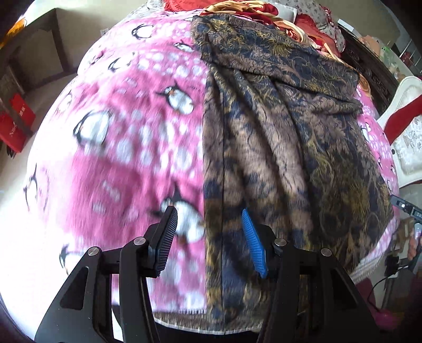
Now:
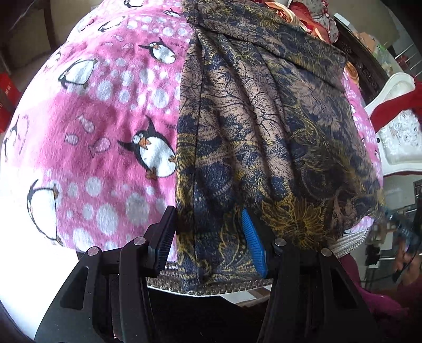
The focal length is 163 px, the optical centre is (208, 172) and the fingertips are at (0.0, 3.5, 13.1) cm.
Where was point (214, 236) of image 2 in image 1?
[239, 290]
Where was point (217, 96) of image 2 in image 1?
[240, 152]
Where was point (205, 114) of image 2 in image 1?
[230, 175]
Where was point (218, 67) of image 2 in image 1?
[239, 116]
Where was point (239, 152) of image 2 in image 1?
[262, 211]
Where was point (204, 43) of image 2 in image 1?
[222, 86]
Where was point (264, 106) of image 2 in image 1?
[286, 156]
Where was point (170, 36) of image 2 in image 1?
[185, 77]
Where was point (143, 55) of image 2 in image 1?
[159, 104]
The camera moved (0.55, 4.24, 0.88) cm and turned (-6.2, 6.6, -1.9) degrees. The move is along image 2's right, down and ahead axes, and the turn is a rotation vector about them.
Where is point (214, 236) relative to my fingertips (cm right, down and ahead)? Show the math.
Match in image 1: (239, 290)
Lens distortion: too large to triangulate
Depth ≈ 12.0 cm
Right of the camera ≈ 0.4 cm
Down from the camera ≈ 4.9 cm
Offset = (right, down, depth) − fingertips = (0.4, 4.9, 12.0) − (0.0, 3.5, 13.1) = (0.4, 1.4, -1.1) cm
Would the fingertips close on that exact spot? maybe
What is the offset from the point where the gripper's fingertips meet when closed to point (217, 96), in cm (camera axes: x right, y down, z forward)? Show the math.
Match in image 1: (240, 152)
Lens distortion: too large to triangulate
Depth ≈ 16.3 cm
Right of the camera ≈ 1.0 cm
Down from the camera ≈ -8.3 cm
Offset = (right, down, depth) − fingertips = (1.0, -8.3, 16.3) − (0.0, 3.5, 13.1) = (1.0, -11.8, 3.2) cm
Would the fingertips close on that exact spot? no
